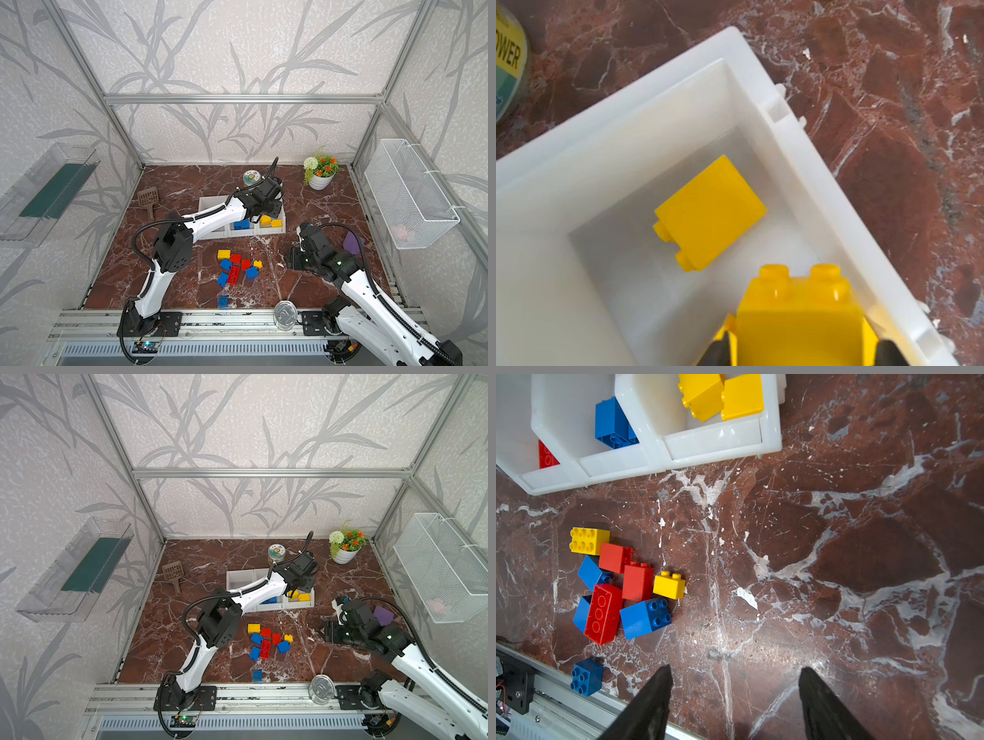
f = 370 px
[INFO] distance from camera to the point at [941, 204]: 201 millimetres
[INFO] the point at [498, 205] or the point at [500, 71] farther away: The point at [500, 71]
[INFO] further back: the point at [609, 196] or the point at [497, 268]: The point at [609, 196]
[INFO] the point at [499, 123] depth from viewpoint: 222 millimetres
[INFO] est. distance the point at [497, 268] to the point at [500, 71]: 108 millimetres
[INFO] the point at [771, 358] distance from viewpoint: 85 millimetres
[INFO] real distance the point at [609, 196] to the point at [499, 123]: 79 millimetres
